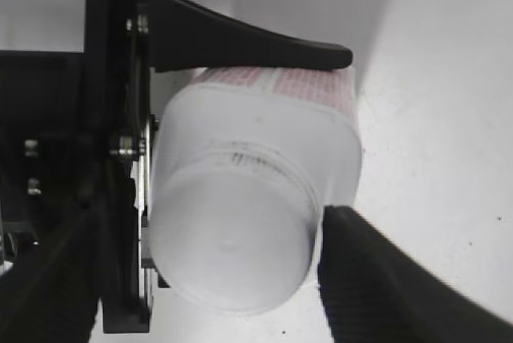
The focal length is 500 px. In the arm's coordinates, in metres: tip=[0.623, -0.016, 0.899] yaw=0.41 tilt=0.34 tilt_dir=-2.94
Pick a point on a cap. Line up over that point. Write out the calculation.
Cap: pixel (229, 241)
Where the gripper would land: (210, 245)
Offset right in the picture ≈ 0.006 m
Offset up in the picture ≈ 0.006 m
Picture right, in the arm's axes = (cos(yaw), sin(yaw)) = (cos(0.41), sin(0.41)) = (0.917, 0.399)
Picture up, in the arm's axes = (-sin(yaw), cos(yaw)) = (-0.399, 0.917)
Move = offset right × picture right + offset up × picture up = 0.006 × (0.917, 0.399) + 0.006 × (-0.399, 0.917) = (0.003, 0.008) m
New position = tip + move = (0.623, -0.016) + (0.003, 0.008) = (0.626, -0.008) m
Distance to move = √(0.003² + 0.008²) = 0.009 m
Lined up to begin with (within 0.02 m)? 0.009 < 0.02, so yes
